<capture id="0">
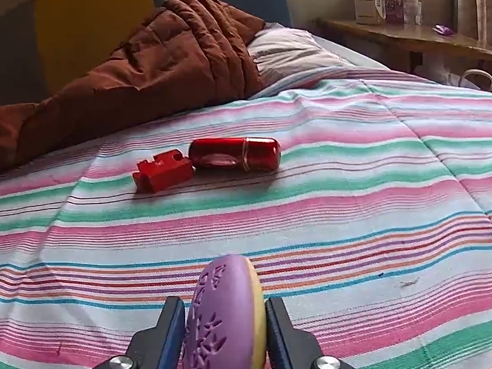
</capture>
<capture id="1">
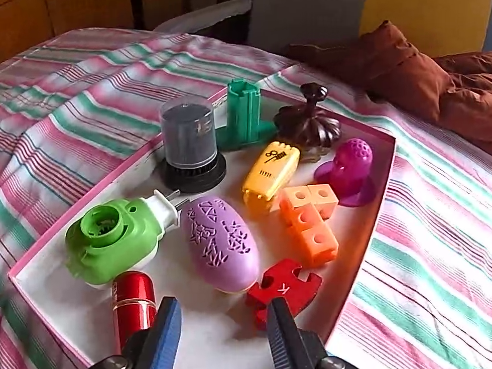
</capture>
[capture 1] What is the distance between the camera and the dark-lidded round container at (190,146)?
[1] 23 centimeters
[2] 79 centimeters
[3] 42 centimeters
1
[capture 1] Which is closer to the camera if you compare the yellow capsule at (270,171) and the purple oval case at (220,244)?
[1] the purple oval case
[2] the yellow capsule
1
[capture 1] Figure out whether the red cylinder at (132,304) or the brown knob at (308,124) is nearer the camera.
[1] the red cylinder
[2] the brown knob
1
